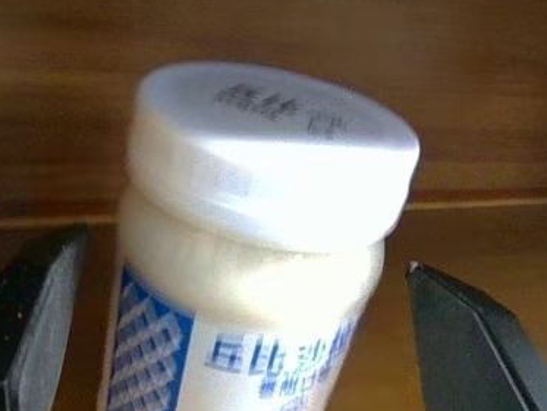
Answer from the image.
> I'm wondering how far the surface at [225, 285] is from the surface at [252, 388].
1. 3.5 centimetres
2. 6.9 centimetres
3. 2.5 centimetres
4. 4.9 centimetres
3
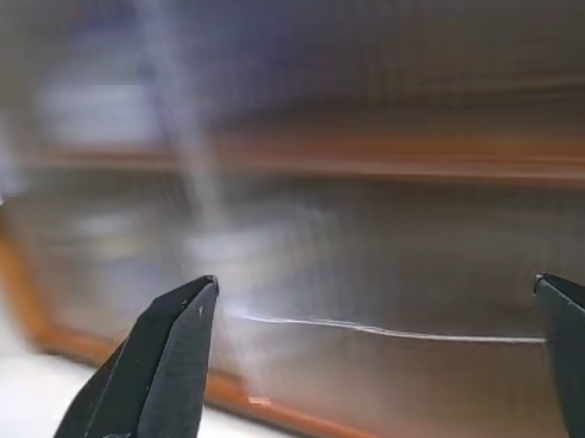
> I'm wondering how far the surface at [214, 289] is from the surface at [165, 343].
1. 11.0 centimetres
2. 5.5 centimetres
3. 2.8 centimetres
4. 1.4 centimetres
3
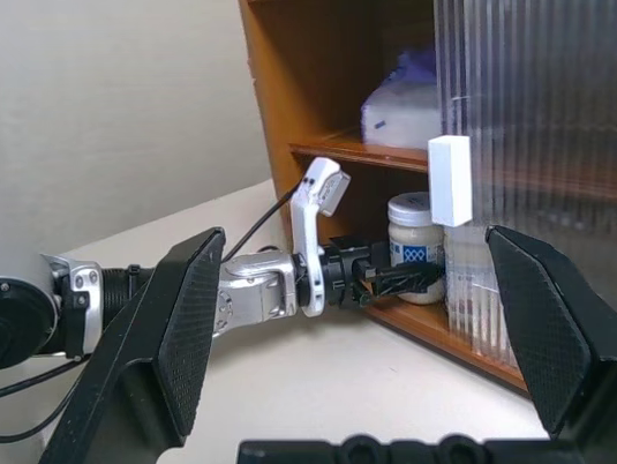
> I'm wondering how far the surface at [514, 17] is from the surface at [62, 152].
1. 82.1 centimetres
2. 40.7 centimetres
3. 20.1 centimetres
1
